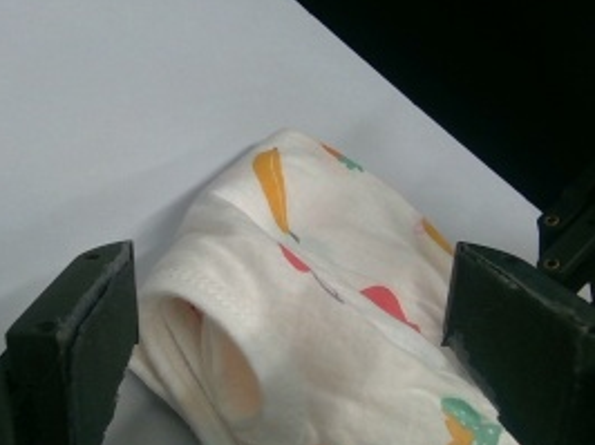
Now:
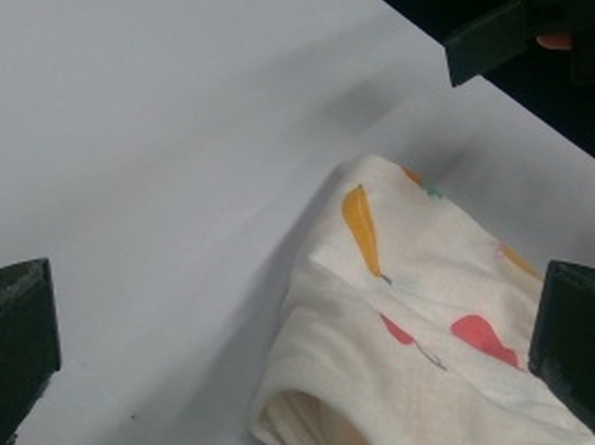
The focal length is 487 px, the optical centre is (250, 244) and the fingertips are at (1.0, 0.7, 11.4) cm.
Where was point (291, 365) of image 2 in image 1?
[172, 273]
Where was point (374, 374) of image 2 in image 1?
[263, 293]
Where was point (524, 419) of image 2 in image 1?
[421, 362]
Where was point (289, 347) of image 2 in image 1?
[174, 258]
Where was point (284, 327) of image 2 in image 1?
[172, 247]
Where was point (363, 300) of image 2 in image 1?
[260, 229]
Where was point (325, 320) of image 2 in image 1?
[215, 237]
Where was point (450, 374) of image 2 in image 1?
[348, 308]
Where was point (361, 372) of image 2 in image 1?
[248, 288]
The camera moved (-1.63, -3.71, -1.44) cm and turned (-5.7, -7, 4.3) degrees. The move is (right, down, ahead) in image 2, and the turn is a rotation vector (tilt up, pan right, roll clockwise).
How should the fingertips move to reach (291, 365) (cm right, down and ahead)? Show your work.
Match in image 1: (172, 273)
Lens distortion: small
With the camera's turn undone = (172, 273) rotated by (5.7, 7, -4.3) degrees = (233, 228)
Disparity in y = 228 - 365 = -137 px
Pixels from centre = 228 - 244 = -16 px
Depth = (focal length * move down - pixels from centre * move ahead) / disparity = (487 * (-3.71) - (-16) * (-1.44)) / (-137) = (-1806.77 - 23.04) / (-137) = -1829.81 / (-137) = 13.4 cm
Right of the camera = (x - centre x) * depth / focal length = (291 - 250) * 13.4 / 487 = 1.1 cm
Down from the camera = (y - centre y) * depth / focal length = (365 - 244) * 13.4 / 487 = 3.3 cm
From the fingertips = (right, down, depth) - fingertips = (1.1, 3.3, 13.4) - (1.0, 0.7, 11.4) = (0.1, 2.6, 2.0) cm
Between the fingers? no
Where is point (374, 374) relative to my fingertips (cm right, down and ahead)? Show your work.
Match in image 1: (263, 293)
Lens distortion: small
With the camera's turn undone = (263, 293) rotated by (5.7, 7, -4.3) degrees = (325, 241)
Disparity in y = 241 - 374 = -133 px
Pixels from centre = 241 - 244 = -3 px
Depth = (focal length * move down - pixels from centre * move ahead) / disparity = (487 * (-3.71) - (-3) * (-1.44)) / (-133) = (-1806.77 - 4.32) / (-133) = -1811.09 / (-133) = 13.6 cm
Right of the camera = (x - centre x) * depth / focal length = (374 - 250) * 13.6 / 487 = 3.5 cm
Down from the camera = (y - centre y) * depth / focal length = (374 - 244) * 13.6 / 487 = 3.6 cm
From the fingertips = (right, down, depth) - fingertips = (3.5, 3.6, 13.6) - (1.0, 0.7, 11.4) = (2.5, 2.9, 2.2) cm
Between the fingers? no
